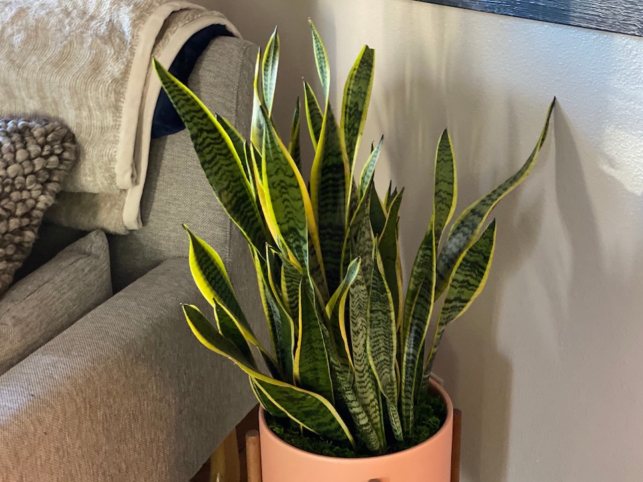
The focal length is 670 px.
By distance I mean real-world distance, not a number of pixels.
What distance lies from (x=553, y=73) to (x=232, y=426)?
78 cm

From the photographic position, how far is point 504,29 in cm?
87

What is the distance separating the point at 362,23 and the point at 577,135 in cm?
52

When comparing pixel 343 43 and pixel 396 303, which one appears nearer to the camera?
pixel 396 303

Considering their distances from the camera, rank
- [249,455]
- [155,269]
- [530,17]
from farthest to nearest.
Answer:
[155,269] > [249,455] > [530,17]

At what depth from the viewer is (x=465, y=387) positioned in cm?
113

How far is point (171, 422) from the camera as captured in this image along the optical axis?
0.98m

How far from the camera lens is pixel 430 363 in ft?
3.07

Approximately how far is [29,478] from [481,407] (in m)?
0.67

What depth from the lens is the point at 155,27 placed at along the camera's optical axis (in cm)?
111

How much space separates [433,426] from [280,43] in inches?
36.9

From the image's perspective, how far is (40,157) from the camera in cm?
108

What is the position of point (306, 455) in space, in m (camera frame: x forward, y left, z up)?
(0.85, 0.02, -0.27)

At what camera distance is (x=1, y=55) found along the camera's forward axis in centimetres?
115

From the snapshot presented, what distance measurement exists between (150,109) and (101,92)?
0.08 m

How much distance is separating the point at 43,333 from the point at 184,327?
0.66ft

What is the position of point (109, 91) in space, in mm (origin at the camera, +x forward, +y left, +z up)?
(1095, 343, 242)

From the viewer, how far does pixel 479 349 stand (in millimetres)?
1067

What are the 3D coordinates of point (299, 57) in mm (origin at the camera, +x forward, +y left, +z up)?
(1468, 48, 402)

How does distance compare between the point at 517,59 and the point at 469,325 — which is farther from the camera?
the point at 469,325

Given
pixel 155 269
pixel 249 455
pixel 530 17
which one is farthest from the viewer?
pixel 155 269

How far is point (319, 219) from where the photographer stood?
0.90 metres

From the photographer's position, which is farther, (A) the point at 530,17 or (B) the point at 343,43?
(B) the point at 343,43
